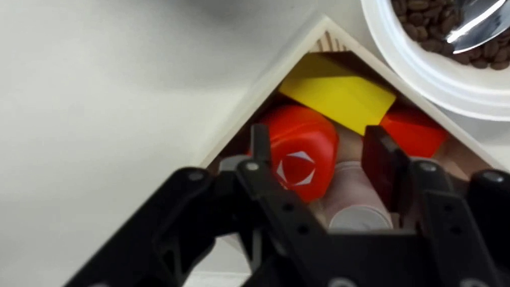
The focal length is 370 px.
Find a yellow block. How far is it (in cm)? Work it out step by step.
Location: (320, 84)
Opposite edges: (325, 115), (349, 70)
Size in pixels = sqrt((349 - 325)**2 + (115 - 70)**2) = 51 px
True size ~ 2.9 cm
Distance from the camera = focal length * true size / size in pixels = 370 * 2.9 / 51 = 21.0 cm
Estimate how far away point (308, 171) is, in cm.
19.7
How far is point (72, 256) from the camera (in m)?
0.317
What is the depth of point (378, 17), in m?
0.173
